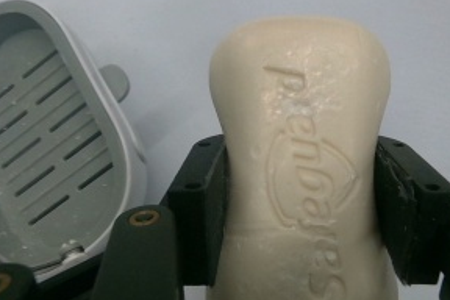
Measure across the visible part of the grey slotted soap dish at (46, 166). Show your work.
Physical size ≈ 11.4 cm
Edges: (45, 11), (45, 269)
Size in pixels = 269 - 11 = 258 px
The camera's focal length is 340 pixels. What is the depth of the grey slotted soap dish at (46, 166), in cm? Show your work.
Depth = focal length × physical size / size in pixels = 340 × 11.4 / 258 = 15.0 cm
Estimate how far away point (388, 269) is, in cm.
9.0
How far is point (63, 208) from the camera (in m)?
0.156
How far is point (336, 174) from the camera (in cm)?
8.4
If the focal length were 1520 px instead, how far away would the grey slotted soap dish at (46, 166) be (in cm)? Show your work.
Depth = focal length × physical size / size in pixels = 1520 × 11.4 / 258 = 67.2 cm
